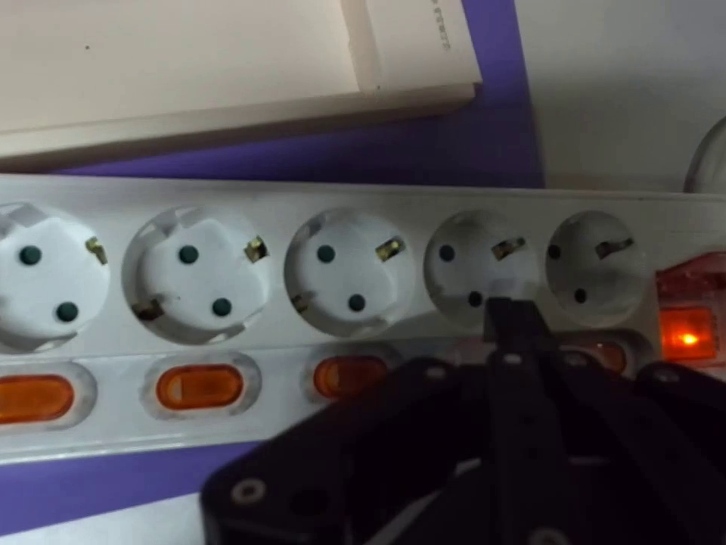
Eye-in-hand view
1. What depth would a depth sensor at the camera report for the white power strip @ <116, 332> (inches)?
6.0 in.
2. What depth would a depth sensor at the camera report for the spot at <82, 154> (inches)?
6.9 in.
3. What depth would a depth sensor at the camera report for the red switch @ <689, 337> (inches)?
7.5 in.
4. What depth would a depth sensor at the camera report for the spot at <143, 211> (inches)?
6.2 in.
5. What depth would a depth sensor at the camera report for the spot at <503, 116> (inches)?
8.9 in.
